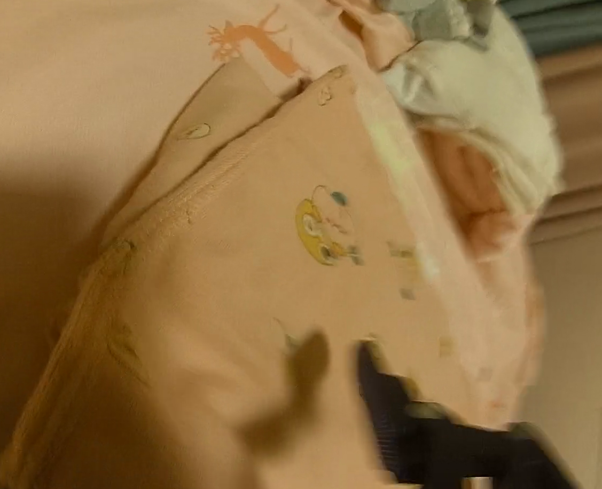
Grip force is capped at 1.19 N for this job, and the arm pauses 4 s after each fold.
Q1. Work out how far the spot seen at (296, 229) is from the camera's viewpoint. Give it in cm.
A1. About 14.5 centimetres

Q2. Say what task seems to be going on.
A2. handling or folding cloth

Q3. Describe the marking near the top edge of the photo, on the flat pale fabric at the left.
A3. an orange animal figure

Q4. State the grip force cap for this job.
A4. 1.19 N

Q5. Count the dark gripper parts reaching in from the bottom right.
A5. one

Q6. Measure how far the spot seen at (296, 229) and point (272, 23) are from each other. Give it in cm.
A6. About 13.7 centimetres

